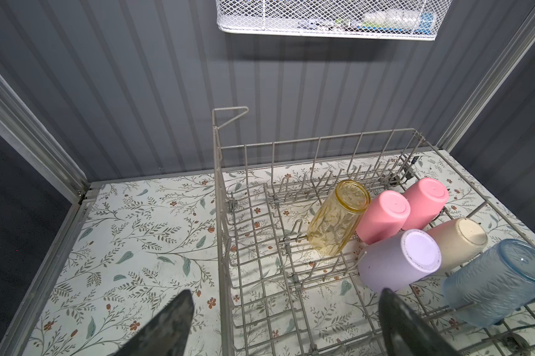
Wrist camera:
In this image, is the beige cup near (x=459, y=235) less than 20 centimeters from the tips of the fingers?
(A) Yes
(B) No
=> (B)
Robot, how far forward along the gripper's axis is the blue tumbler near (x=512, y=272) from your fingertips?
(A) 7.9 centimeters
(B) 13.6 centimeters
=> (B)
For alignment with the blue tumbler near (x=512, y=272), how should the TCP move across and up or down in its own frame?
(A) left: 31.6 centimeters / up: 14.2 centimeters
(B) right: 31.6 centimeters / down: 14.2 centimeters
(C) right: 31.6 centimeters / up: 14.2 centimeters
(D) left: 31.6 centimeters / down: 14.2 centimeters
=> (B)
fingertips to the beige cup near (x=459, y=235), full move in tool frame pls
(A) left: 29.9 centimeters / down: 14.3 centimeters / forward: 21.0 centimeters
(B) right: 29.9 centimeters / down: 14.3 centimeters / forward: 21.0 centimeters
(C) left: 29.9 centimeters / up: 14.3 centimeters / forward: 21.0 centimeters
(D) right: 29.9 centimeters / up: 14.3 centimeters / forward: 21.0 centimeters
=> (B)
